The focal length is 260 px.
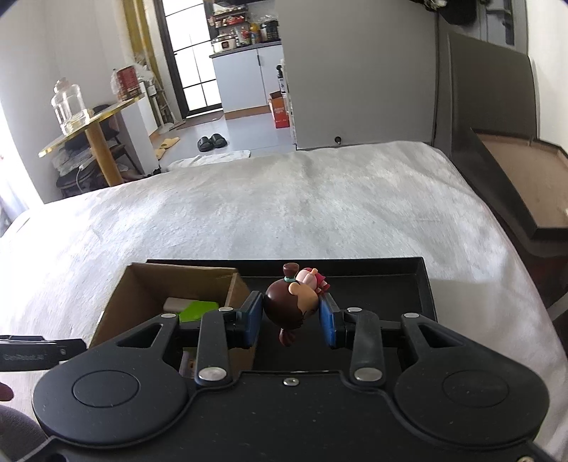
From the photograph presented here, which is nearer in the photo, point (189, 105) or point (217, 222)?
point (217, 222)

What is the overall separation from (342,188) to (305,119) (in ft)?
3.784

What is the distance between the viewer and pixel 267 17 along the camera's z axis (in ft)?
7.006

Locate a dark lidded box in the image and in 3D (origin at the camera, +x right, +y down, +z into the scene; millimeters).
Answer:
(514, 177), at (487, -122, 415)

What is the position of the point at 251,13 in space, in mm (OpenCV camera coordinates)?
(-442, -2428, 2144)

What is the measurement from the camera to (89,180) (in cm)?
118.5

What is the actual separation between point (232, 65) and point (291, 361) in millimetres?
2741

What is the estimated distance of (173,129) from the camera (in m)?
2.788

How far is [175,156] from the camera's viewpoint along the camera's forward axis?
6.772ft

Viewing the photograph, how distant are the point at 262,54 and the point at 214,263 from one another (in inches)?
100.19

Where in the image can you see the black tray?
[422, 284]

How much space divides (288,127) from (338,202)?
184.5 centimetres

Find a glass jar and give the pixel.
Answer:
(69, 107)

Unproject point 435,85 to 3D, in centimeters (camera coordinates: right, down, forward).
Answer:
(89.9, -92.3, 128.1)

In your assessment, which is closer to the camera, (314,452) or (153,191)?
(314,452)

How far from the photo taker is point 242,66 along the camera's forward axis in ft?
7.342

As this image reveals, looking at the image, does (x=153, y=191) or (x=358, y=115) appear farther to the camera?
(x=358, y=115)

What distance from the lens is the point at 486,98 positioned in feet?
1.832

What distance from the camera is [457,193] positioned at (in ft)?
1.453

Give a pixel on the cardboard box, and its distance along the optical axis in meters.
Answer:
[142, 284], 0.300 meters

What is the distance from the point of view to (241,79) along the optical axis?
2343 mm
